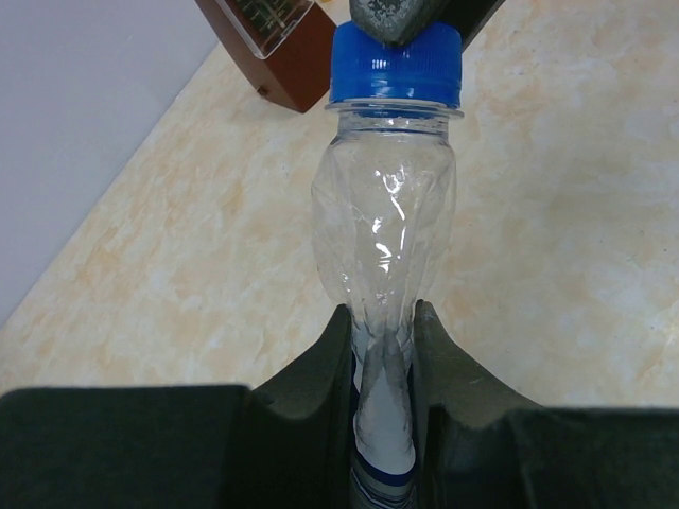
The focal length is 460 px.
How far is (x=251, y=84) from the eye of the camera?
1.747 ft

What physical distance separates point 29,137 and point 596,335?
623mm

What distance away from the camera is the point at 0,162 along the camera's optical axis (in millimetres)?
555

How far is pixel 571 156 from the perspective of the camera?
294 millimetres

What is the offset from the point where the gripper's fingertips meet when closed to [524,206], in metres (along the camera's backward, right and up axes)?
(-0.148, 0.108, 0.052)

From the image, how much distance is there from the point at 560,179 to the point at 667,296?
0.101 meters

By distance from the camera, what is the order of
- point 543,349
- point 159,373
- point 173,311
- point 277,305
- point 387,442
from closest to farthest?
1. point 387,442
2. point 543,349
3. point 277,305
4. point 159,373
5. point 173,311

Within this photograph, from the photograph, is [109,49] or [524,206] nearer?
[524,206]

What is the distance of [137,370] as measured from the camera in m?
0.428

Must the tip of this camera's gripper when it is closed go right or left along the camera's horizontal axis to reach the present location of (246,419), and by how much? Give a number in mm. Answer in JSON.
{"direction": "left", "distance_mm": 24}

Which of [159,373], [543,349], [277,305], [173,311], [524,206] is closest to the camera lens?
[543,349]

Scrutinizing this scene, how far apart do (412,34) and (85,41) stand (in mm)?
612

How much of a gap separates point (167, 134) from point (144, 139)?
0.159 feet

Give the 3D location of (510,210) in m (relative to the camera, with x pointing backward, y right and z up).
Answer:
(-0.300, 0.116, 0.030)

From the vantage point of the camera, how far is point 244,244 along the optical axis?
0.432 m

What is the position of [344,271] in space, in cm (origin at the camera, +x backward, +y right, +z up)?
(-11.7, 0.2, -0.4)

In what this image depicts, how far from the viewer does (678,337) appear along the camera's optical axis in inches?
8.47

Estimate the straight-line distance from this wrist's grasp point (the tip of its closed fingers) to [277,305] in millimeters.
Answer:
234

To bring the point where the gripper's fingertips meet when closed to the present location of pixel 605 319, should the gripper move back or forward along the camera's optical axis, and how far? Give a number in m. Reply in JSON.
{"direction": "forward", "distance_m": 0.090}

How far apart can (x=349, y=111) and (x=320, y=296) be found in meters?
0.260

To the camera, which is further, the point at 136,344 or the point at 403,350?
the point at 136,344

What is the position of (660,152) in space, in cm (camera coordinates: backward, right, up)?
(-26.2, 19.8, 6.4)

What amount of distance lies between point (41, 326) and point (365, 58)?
0.583 m

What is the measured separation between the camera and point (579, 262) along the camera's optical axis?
25.9cm

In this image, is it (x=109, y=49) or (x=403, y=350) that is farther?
(x=109, y=49)

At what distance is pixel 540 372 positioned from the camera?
244 millimetres

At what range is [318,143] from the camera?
444mm
